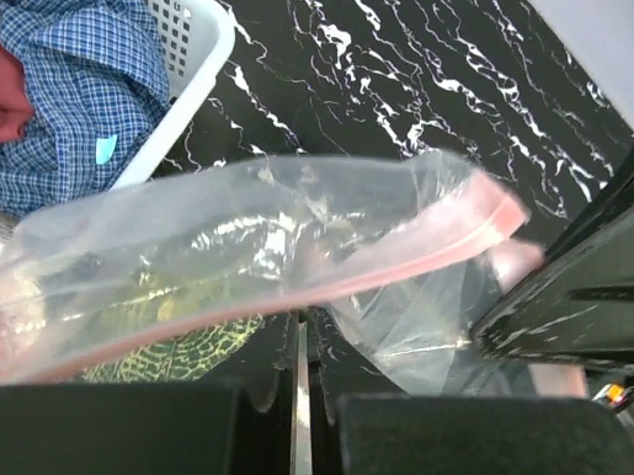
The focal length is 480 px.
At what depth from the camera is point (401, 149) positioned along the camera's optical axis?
0.53 meters

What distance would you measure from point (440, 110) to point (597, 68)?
238 mm

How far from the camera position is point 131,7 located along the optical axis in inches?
15.83

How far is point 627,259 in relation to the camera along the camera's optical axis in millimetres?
136

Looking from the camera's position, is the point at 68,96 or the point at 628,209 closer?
the point at 628,209

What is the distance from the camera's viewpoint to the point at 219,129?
48.7cm

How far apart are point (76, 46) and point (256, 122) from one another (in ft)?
0.61

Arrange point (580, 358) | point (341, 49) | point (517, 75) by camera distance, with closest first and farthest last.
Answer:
point (580, 358)
point (341, 49)
point (517, 75)

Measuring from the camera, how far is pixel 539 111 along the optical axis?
57.8 centimetres

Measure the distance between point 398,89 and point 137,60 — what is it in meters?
0.29

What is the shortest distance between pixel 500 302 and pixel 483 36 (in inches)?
20.73

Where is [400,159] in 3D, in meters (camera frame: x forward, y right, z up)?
(0.522, 0.090, 0.084)

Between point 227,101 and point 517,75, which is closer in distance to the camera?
point 227,101

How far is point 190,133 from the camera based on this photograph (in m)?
0.48

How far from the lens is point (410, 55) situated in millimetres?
560

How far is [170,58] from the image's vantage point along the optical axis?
44.6 centimetres

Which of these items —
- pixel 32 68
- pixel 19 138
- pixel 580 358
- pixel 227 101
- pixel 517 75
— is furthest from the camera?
pixel 517 75

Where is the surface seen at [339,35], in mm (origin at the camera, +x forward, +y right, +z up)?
(547, 25, 230)

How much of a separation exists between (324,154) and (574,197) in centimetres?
29.9

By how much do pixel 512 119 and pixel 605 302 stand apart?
47.5 centimetres

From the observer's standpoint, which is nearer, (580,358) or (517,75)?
(580,358)

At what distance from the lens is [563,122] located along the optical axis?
22.91 inches

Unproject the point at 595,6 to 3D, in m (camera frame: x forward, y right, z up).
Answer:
(0.596, 0.345, 0.286)
